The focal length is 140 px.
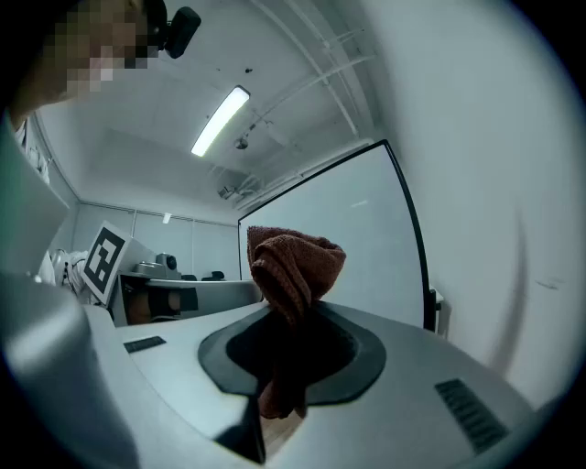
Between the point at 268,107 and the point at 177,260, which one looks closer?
the point at 268,107

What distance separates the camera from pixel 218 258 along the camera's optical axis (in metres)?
2.920

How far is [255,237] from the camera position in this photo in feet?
0.322

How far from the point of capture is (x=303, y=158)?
2832 mm

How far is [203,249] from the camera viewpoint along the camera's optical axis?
2.711 metres

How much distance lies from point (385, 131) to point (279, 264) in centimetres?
303.7

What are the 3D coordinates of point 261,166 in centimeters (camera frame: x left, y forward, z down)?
(81.0, 321.9, -169.2)

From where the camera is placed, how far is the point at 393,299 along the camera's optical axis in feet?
1.290

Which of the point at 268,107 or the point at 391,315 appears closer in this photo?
the point at 391,315

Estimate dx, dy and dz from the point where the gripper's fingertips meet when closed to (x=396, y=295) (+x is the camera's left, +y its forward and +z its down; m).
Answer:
(-0.357, 0.282, 0.159)

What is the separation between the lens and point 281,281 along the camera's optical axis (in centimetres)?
8.3

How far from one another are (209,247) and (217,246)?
0.200 metres

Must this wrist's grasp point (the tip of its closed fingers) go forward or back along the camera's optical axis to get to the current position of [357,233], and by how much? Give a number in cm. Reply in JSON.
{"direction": "forward", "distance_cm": 39.5}

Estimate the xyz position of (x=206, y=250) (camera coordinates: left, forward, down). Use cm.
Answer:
(192.8, 275.4, 37.1)

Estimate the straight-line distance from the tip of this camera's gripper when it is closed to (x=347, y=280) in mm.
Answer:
488

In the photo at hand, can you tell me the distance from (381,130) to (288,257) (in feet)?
10.030

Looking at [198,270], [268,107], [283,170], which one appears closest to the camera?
[268,107]

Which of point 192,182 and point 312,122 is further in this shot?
point 192,182

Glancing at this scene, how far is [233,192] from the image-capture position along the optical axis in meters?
3.257

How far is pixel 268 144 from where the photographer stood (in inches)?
102.92

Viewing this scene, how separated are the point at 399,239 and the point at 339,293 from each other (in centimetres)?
31.7

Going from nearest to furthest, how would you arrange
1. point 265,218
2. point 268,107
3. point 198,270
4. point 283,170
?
point 265,218, point 268,107, point 198,270, point 283,170

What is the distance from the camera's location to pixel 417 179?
1456 millimetres

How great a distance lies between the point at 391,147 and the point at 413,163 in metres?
0.661

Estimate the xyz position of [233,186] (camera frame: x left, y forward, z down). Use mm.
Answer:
(1633, 3442, -1274)

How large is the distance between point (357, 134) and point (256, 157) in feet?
7.252

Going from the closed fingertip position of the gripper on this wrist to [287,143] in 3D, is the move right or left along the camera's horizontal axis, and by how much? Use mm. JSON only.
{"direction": "left", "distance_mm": 126}
